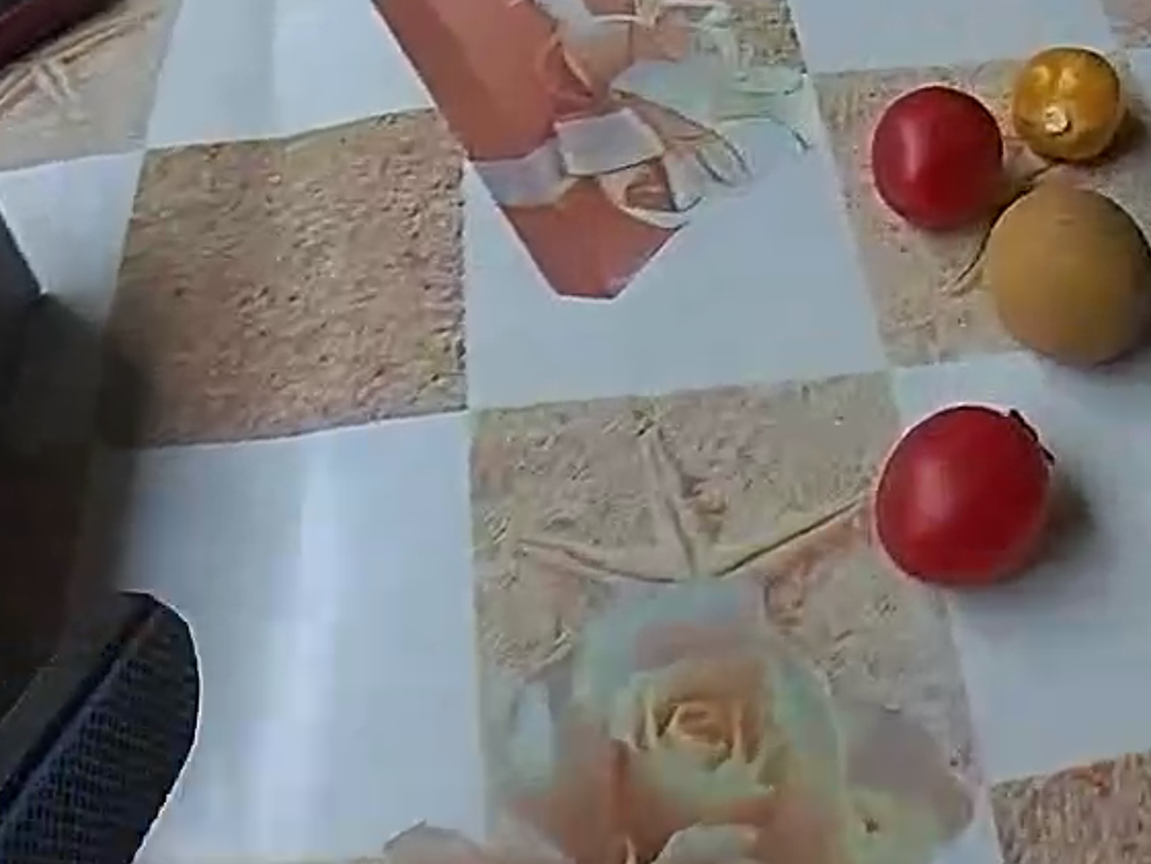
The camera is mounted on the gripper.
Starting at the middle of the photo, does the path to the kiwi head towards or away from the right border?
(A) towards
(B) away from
A
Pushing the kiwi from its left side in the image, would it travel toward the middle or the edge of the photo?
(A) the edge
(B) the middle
A
